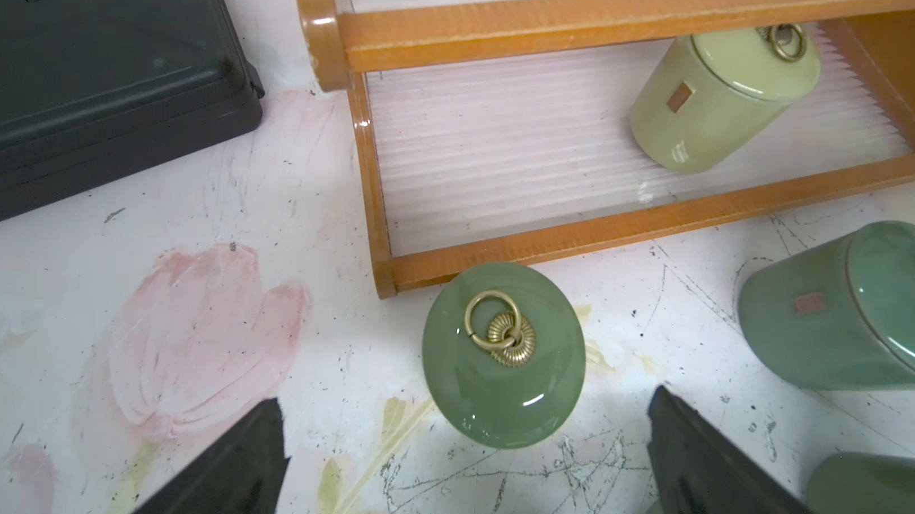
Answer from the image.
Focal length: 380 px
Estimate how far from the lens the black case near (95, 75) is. 22.2 centimeters
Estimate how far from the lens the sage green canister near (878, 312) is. 18.5 centimeters
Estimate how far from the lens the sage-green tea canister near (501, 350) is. 15.8 centimeters
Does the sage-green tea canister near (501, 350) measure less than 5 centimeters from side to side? nope
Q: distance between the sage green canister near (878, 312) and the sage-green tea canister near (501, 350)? 18.8 centimeters
